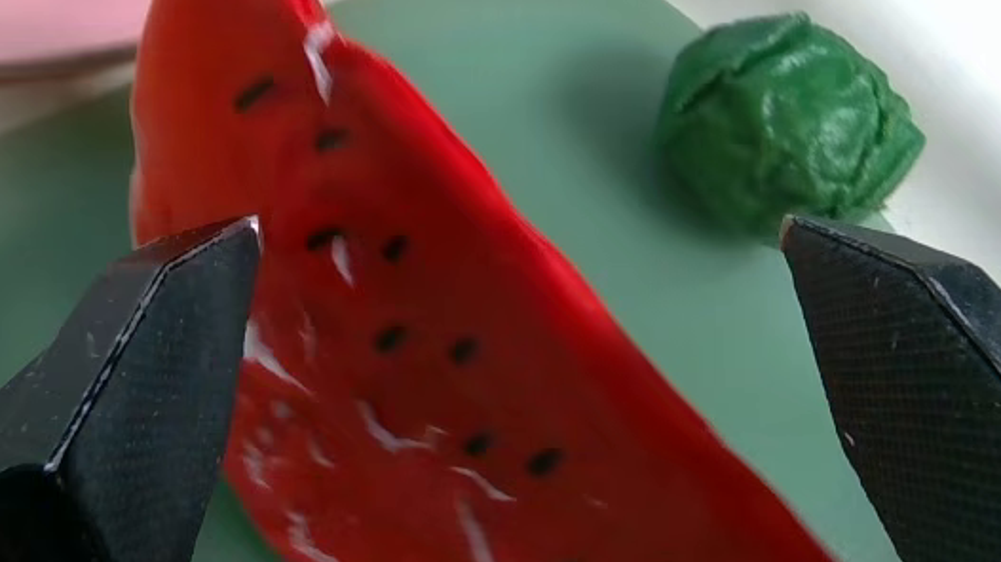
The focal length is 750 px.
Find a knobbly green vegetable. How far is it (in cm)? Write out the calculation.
Location: (779, 122)
Edges: (695, 42), (867, 214)
Span in pixels = sqrt((867 - 695)**2 + (214 - 42)**2) = 243 px
Actual span ~ 5.8 cm
Depth = focal length * actual span / span in pixels = 750 * 5.8 / 243 = 17.9 cm
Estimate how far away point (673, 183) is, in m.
0.20
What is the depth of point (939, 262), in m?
0.07
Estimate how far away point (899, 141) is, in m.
0.18
